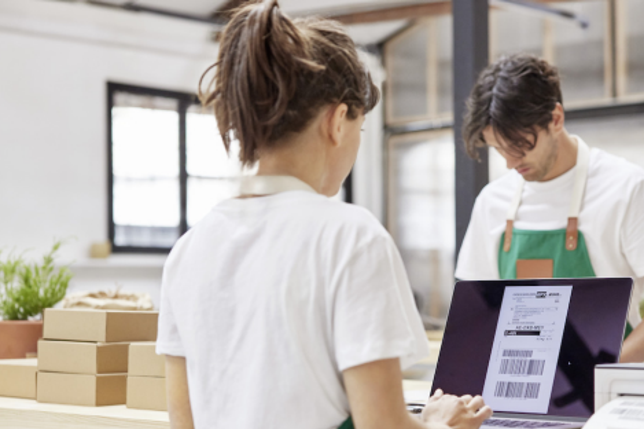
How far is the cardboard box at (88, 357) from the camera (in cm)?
209.4
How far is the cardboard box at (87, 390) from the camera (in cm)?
207.8
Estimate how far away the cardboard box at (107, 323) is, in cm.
212.5
